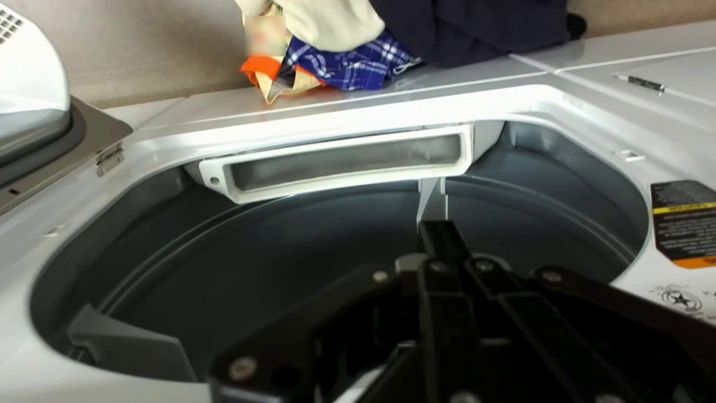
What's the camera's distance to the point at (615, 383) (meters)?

0.073 m

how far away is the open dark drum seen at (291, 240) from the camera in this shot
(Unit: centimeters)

77.6 cm

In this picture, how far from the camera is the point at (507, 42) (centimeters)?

78.3 cm

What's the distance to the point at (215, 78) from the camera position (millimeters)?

921 mm

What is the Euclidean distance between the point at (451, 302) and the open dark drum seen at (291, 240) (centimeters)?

69.4 cm

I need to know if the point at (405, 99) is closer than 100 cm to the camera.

yes

